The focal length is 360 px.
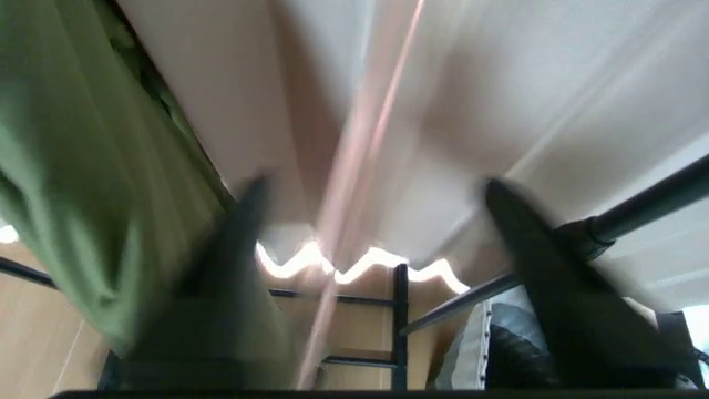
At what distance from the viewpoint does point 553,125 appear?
50.9cm

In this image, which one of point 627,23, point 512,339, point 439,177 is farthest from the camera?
point 512,339

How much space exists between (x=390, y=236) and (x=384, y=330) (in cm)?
28.1

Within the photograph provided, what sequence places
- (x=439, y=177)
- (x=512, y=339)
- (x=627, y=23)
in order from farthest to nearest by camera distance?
(x=512, y=339)
(x=439, y=177)
(x=627, y=23)

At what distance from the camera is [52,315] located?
985 mm

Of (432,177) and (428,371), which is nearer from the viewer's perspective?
(432,177)

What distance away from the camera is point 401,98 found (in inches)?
19.07

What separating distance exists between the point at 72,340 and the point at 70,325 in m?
0.043

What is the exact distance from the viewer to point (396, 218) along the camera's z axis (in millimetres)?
869

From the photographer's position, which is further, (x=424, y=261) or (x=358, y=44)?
(x=424, y=261)

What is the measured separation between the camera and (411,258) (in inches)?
43.58

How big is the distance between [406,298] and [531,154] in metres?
0.628

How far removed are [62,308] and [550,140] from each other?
1.250 m

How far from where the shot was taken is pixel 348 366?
0.988 m

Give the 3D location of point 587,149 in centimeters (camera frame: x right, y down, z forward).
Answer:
(35.7, -8.0, 54.8)

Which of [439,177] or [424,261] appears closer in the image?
[439,177]

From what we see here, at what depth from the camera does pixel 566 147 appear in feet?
1.803

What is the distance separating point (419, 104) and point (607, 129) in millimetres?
267

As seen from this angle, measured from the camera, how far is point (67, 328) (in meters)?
0.977

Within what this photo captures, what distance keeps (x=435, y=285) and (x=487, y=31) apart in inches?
33.20

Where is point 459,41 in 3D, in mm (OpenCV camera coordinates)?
(117, -178, 400)

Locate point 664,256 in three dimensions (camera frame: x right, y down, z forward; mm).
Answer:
(625, 110, 724)

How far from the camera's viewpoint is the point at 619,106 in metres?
0.464
